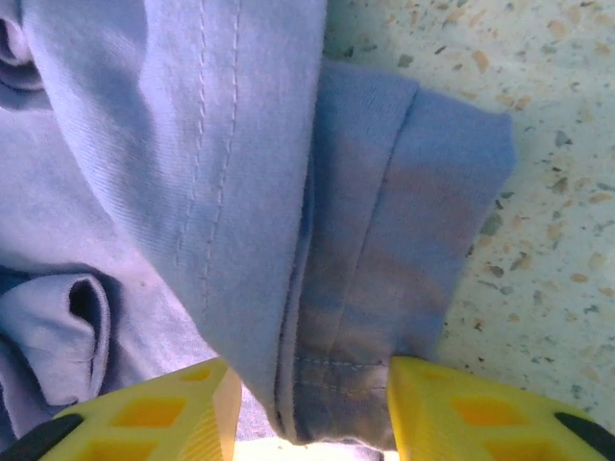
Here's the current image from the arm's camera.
the spot at pixel (379, 355) camera range (m): 0.09
the spot at pixel (341, 181) camera range (m): 0.08
the spot at pixel (187, 375) camera range (m): 0.08
the spot at pixel (97, 390) camera range (m): 0.13
the spot at pixel (522, 181) camera range (m): 0.07
the spot at pixel (570, 71) camera range (m): 0.07
lens-to-spot at pixel (545, 391) distance (m): 0.08
